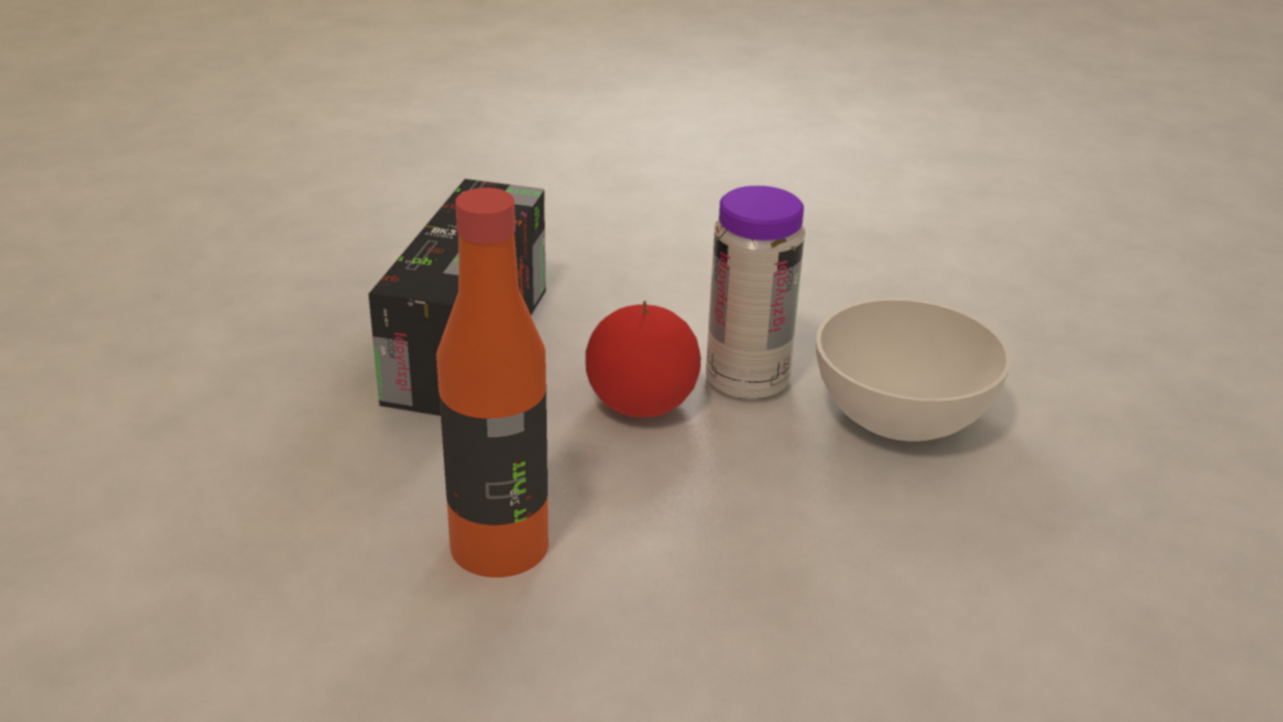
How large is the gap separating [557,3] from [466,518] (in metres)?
1.063

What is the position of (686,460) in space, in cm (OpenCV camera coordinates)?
(3.0, 6.6, 88.5)

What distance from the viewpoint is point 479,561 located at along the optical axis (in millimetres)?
779

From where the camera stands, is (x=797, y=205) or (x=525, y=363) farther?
(x=797, y=205)

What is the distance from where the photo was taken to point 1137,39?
1620 millimetres

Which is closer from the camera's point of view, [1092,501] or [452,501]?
[452,501]

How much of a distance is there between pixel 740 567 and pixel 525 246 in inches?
12.60

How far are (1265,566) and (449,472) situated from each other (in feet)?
1.626

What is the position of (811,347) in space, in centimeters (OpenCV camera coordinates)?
(12.9, -1.0, 100.8)

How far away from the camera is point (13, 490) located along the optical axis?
0.841 m

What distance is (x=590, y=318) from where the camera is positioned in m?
1.036

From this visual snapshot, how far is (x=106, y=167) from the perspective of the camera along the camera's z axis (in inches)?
48.91

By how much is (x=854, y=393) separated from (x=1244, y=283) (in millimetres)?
444

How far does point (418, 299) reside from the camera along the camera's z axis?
873 millimetres

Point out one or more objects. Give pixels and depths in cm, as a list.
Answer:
- bottle [493, 400]: 71.6 cm
- bowl [910, 366]: 96.4 cm

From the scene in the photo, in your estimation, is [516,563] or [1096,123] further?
[1096,123]

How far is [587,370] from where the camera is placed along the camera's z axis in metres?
0.908

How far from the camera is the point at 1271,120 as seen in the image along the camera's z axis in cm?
141.3
